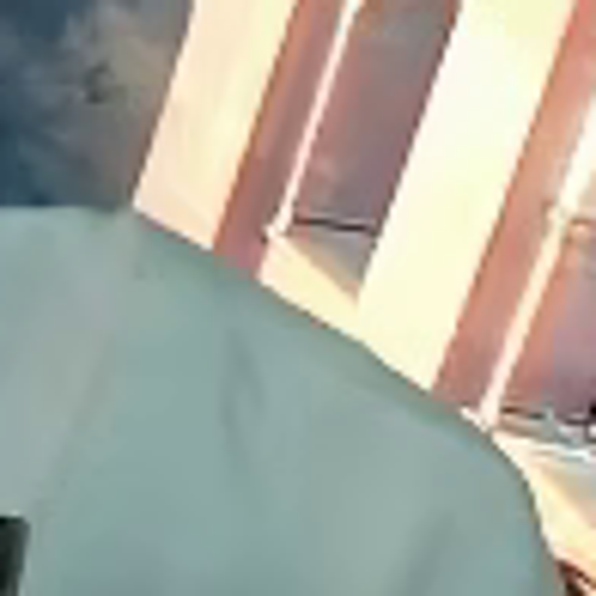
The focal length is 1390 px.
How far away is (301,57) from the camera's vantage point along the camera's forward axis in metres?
0.318

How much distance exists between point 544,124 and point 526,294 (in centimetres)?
3.8

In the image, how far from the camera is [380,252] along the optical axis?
12.39 inches

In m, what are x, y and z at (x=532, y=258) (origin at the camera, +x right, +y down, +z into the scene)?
(0.052, -0.009, 0.310)

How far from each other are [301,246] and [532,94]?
61 millimetres

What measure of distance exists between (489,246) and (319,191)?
0.132 feet

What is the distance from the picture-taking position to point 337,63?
0.317 m

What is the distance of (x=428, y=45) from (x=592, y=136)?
1.64 inches

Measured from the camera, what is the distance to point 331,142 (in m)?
0.317

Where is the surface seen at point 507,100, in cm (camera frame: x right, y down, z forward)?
(4.6, -4.3, 31.1)

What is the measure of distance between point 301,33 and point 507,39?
0.151ft

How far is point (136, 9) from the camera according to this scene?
1.064ft

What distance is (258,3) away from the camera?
320 millimetres

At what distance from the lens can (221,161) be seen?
32.0 cm

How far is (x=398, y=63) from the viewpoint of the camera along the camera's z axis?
315 mm

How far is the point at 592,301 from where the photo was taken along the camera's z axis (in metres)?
0.308

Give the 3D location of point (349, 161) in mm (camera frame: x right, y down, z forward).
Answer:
(12, -31, 316)

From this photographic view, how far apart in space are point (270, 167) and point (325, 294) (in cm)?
3.2
